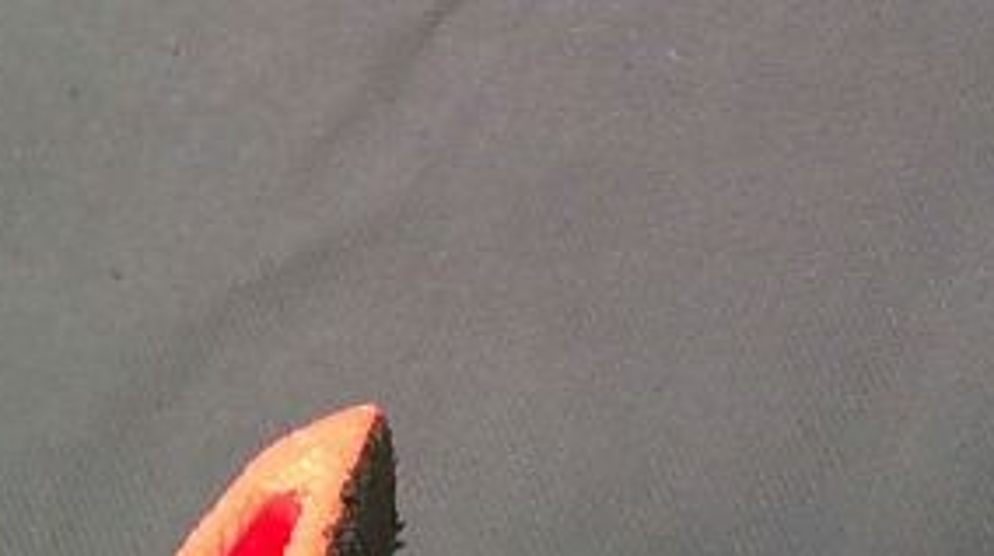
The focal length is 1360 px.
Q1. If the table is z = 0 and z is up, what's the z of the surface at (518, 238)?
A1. 0.0 cm

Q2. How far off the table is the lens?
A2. 16.2 cm

